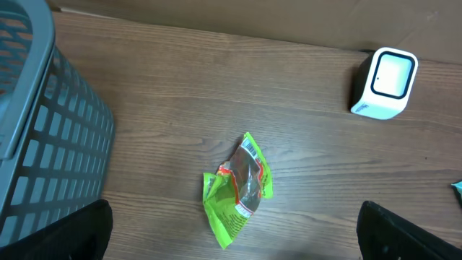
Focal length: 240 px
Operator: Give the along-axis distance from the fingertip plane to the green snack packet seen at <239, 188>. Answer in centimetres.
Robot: 24.8 centimetres.
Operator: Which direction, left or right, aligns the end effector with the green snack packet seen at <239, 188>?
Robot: Right.
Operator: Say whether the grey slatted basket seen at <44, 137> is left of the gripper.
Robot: Yes.
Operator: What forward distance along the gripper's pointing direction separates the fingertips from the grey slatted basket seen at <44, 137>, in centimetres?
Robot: 15.5 centimetres.
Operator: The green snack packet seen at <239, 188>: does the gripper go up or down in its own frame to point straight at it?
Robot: Down.
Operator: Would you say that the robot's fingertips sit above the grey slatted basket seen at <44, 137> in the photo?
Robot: No.
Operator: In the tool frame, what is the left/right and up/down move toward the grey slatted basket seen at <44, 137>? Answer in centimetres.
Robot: 20.7 centimetres to the left; 4.7 centimetres down.
